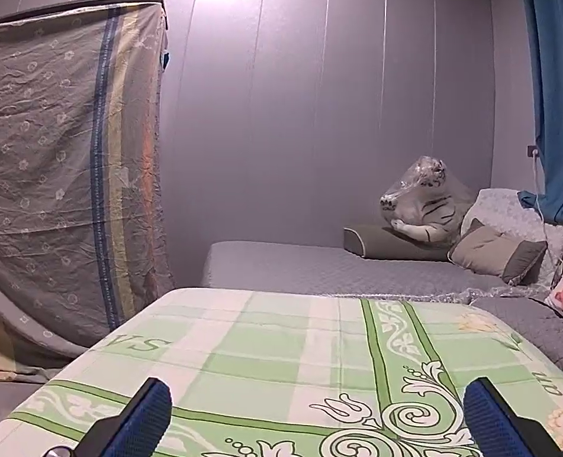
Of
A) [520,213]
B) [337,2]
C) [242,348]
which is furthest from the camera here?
[337,2]

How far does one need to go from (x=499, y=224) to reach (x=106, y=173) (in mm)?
1993

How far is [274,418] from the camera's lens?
0.338 meters

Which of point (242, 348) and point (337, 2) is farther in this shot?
point (337, 2)

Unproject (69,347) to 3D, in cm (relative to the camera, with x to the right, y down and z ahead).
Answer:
(-96.2, 48.8, 136.4)

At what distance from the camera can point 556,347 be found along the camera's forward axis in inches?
31.34

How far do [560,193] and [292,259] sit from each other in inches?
58.64

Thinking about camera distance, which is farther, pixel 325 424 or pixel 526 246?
pixel 526 246

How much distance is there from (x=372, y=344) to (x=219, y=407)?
0.276m

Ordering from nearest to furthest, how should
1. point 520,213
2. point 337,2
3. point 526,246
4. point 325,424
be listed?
point 325,424 → point 526,246 → point 520,213 → point 337,2

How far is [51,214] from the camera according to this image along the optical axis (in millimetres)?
1313

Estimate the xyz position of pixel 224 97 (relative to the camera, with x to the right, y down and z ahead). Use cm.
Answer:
(-32.8, -74.0, 195.0)

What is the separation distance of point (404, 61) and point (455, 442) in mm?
2357

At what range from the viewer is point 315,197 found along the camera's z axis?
213.3 cm

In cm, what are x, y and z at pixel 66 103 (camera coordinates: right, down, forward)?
(-90.7, -54.8, 127.8)

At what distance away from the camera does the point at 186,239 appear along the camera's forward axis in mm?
2021

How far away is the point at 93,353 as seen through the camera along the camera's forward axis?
45.1 cm

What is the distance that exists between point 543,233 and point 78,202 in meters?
2.159

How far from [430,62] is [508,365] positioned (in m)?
2.312

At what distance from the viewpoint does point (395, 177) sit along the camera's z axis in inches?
87.29

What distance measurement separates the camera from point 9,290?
1.276m

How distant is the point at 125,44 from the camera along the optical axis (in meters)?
1.300

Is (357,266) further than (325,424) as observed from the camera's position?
Yes
